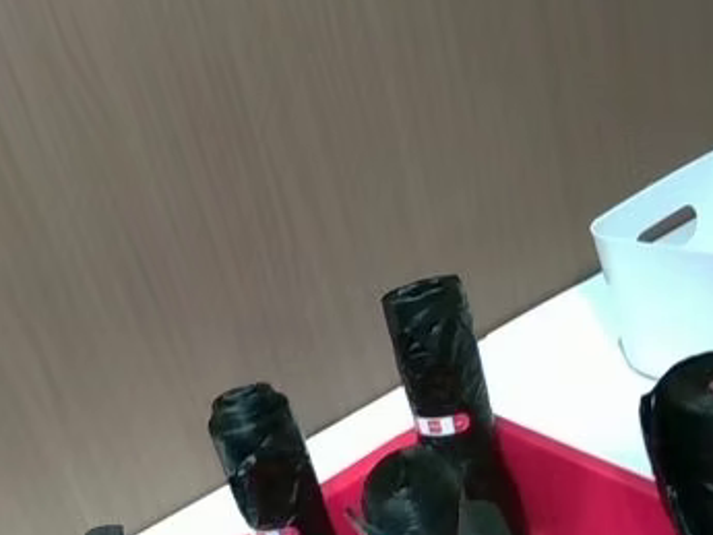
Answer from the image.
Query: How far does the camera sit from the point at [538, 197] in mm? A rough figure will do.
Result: The point at [538, 197] sits about 756 mm away.
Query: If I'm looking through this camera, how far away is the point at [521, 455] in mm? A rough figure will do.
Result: Approximately 475 mm.
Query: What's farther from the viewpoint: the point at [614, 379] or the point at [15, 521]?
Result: My answer is the point at [614, 379].
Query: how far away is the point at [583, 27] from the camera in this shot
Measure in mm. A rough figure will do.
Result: 756 mm.
